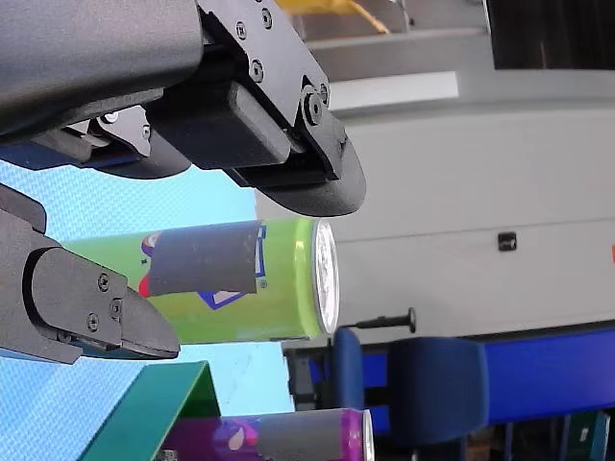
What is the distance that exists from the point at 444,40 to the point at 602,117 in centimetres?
79.0

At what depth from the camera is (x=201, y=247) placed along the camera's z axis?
0.285 m

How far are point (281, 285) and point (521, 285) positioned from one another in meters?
2.628

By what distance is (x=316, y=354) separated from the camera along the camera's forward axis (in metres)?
2.714

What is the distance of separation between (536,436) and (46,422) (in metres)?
3.201

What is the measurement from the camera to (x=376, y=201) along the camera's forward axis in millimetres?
2658

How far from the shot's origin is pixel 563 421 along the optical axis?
291.8cm

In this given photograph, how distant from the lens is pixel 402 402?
2.449 m

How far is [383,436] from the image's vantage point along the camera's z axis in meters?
2.968

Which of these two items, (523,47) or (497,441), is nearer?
(523,47)

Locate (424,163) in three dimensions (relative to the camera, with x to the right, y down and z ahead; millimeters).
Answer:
(665, -411, 2589)

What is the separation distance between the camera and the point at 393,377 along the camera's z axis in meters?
2.490

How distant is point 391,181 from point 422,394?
0.877 metres

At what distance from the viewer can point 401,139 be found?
258.6 centimetres

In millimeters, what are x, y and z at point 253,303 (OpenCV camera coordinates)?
(-4, 17, 275)

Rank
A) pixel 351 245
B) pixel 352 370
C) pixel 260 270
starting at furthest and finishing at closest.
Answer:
pixel 351 245 → pixel 352 370 → pixel 260 270

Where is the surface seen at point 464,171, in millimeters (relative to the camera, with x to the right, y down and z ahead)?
(837, -382, 2564)

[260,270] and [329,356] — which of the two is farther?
[329,356]

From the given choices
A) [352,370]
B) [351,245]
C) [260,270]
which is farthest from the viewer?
[351,245]

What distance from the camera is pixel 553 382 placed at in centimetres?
267.8

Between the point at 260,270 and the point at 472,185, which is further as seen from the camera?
the point at 472,185

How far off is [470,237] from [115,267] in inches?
99.18

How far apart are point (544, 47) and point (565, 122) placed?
344mm
